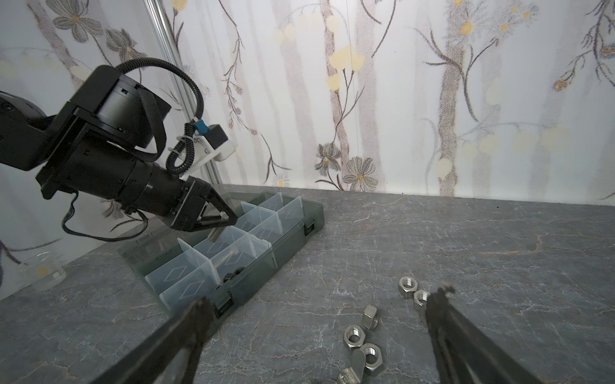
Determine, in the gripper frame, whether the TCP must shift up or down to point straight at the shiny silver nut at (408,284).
down
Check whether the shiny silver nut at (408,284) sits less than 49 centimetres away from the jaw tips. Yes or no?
yes
